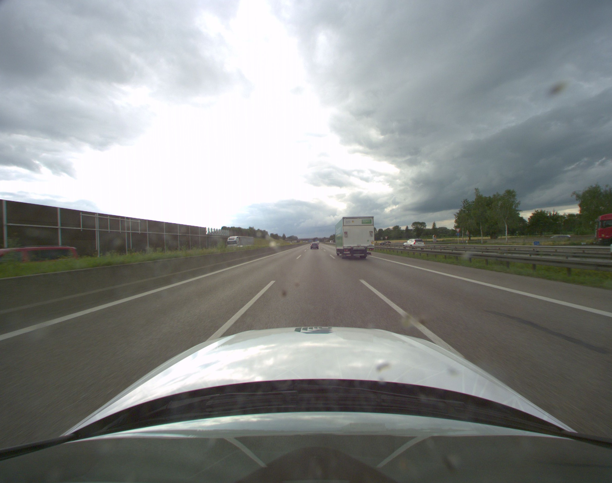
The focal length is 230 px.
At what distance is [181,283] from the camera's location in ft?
29.3

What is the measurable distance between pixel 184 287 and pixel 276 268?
591 centimetres

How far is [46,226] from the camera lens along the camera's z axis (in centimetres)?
2708

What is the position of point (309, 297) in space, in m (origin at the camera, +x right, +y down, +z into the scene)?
(-0.02, 1.56, 6.25)

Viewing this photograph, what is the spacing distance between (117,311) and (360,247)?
1466cm

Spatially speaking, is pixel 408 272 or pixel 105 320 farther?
pixel 408 272

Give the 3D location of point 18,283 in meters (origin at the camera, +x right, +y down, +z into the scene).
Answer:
(-5.98, 0.87, 4.69)

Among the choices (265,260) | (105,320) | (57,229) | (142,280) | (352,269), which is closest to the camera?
(105,320)

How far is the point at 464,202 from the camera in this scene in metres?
67.7

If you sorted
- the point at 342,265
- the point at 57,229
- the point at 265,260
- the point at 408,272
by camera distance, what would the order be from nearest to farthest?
the point at 408,272
the point at 342,265
the point at 265,260
the point at 57,229

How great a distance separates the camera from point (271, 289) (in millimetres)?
7528

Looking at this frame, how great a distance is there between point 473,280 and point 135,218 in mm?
49967

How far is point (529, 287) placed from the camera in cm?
694

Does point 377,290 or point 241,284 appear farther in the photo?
point 241,284

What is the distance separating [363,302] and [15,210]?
38.4 metres

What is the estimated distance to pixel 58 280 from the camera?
5.47 meters

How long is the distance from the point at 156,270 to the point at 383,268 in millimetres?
10363

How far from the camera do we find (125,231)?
126 feet

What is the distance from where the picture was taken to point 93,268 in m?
6.38

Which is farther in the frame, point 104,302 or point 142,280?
point 142,280

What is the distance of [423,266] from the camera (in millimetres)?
12918

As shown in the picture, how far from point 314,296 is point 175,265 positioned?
7.06 m

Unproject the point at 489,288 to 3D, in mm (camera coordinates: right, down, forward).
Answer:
(5410, 1444, 6898)
